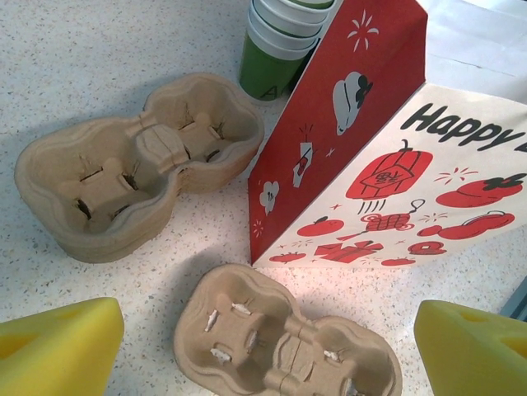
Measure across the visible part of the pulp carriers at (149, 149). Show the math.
Physical size ≈ 21.3 cm
Edges: (43, 224), (237, 89)
Size in the image = sqrt((237 - 43)^2 + (224 - 89)^2) = 236 px
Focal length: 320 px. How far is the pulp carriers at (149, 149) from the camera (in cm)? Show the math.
Depth = focal length * physical size / size in the image = 320 * 21.3 / 236 = 28.9 cm
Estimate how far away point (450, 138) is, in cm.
15.7
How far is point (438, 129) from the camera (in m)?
0.15
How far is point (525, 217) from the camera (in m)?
0.26
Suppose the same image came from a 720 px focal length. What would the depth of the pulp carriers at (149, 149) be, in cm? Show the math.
Depth = focal length * physical size / size in the image = 720 * 21.3 / 236 = 65.0 cm
